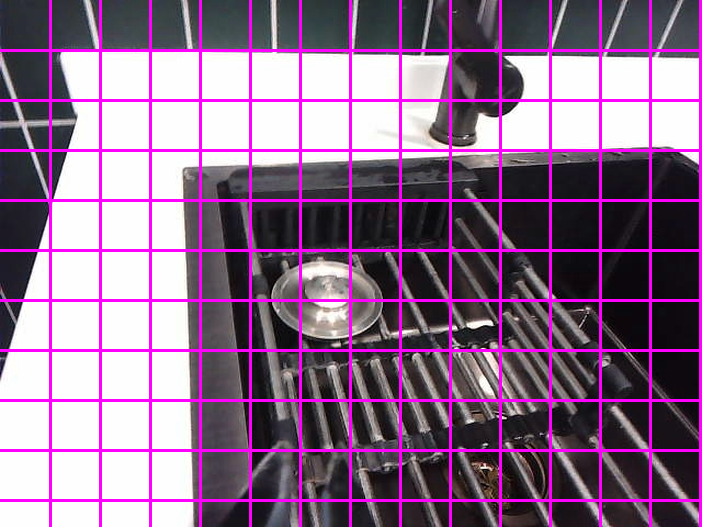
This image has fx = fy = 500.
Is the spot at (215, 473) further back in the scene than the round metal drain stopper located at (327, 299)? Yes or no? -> No
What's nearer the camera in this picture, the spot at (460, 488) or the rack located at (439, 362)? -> The rack located at (439, 362)
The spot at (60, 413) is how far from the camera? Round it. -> 23 cm
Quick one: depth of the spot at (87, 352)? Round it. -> 26 cm
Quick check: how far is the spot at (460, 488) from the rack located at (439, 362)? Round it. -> 15 cm
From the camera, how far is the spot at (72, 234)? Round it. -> 33 cm
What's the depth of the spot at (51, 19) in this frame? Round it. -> 42 cm
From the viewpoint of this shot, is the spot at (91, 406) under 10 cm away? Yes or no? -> No
